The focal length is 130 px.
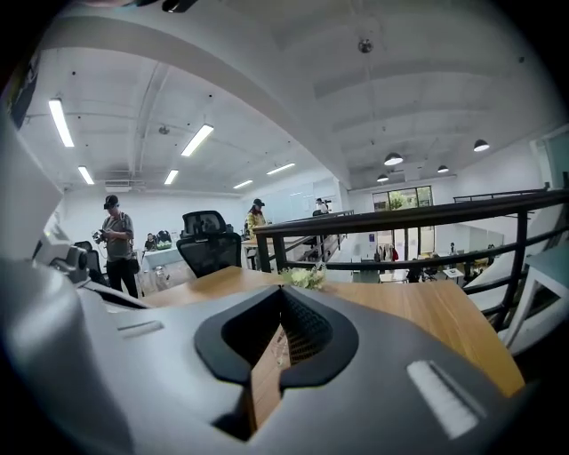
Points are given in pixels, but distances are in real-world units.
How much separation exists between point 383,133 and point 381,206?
3112 mm

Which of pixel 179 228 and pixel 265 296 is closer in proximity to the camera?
pixel 265 296

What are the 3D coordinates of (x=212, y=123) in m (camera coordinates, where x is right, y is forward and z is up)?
(-1.756, 2.658, 2.494)

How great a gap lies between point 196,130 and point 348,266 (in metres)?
4.229

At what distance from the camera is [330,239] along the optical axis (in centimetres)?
256.6

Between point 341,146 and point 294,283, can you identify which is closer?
point 294,283

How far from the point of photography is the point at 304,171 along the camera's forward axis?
534.6 centimetres

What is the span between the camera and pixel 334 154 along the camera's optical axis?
3.309 meters

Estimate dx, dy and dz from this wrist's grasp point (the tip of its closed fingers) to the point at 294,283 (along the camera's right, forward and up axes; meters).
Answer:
(0.048, 0.357, -0.165)

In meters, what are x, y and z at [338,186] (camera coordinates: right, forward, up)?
(2.048, 4.731, 1.387)

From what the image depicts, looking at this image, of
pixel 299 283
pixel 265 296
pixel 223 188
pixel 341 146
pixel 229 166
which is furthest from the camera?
pixel 223 188

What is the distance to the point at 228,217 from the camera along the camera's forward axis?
6353 mm

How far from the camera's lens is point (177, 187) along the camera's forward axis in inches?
184.11

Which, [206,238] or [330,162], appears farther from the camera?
[330,162]

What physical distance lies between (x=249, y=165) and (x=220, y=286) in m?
5.793

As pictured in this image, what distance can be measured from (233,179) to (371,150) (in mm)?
6242

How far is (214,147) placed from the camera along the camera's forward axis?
368.3 centimetres

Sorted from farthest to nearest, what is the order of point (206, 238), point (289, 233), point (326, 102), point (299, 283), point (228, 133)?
point (228, 133), point (326, 102), point (206, 238), point (289, 233), point (299, 283)

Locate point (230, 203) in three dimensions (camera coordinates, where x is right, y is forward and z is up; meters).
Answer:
(-2.656, 6.459, 1.013)

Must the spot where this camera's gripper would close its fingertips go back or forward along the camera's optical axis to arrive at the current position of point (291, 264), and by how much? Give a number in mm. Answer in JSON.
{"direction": "forward", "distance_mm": 653}

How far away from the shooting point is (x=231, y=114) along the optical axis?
8.385ft

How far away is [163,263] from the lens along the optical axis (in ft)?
6.396

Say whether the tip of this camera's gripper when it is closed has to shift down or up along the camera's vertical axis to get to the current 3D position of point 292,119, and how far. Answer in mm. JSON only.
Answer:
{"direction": "up", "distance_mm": 1259}

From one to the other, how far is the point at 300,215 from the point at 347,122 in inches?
141.15

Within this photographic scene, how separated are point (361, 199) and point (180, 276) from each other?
23.901ft

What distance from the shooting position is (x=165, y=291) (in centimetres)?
51.9

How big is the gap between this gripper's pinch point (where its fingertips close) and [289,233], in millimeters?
623
